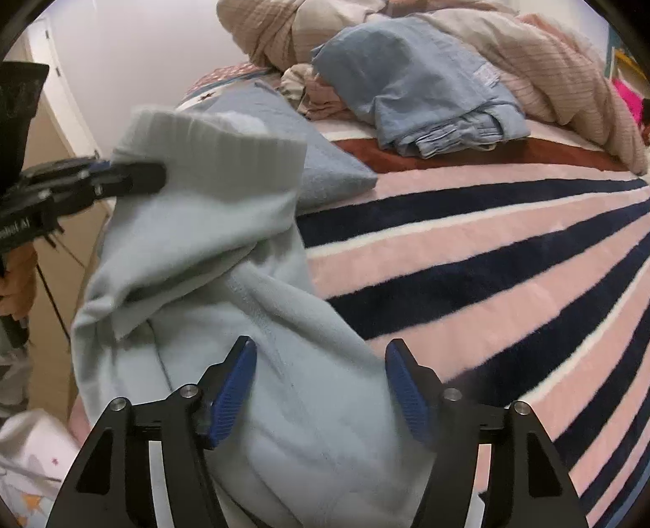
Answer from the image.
Figure out whether the ribbed waistband located at (211, 133) or the spot at pixel (375, 329) is nearer the camera.
A) the ribbed waistband located at (211, 133) B) the spot at pixel (375, 329)
=> A
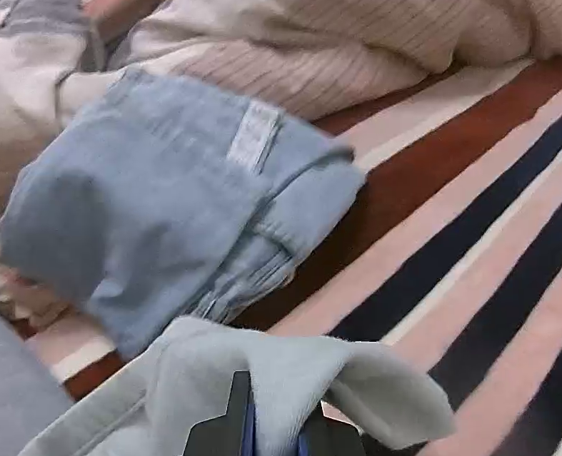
Figure out whether the spot at pixel (96, 46) or the spot at pixel (394, 293) is nearer the camera.
A) the spot at pixel (394, 293) B) the spot at pixel (96, 46)
=> A
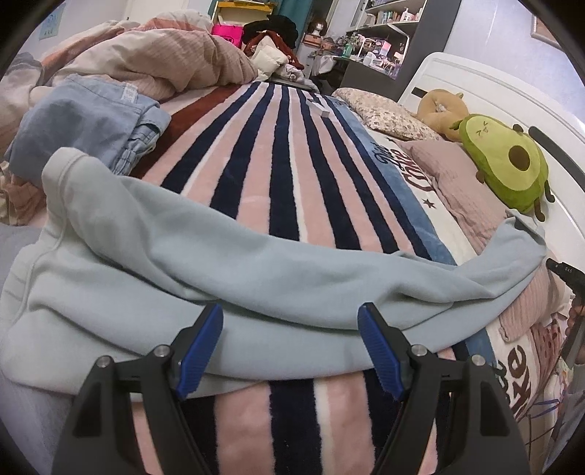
Figure out whether the spot at pixel (212, 87) or the striped blanket located at (278, 153) is nearer the camera.
A) the striped blanket located at (278, 153) B) the spot at pixel (212, 87)
=> A
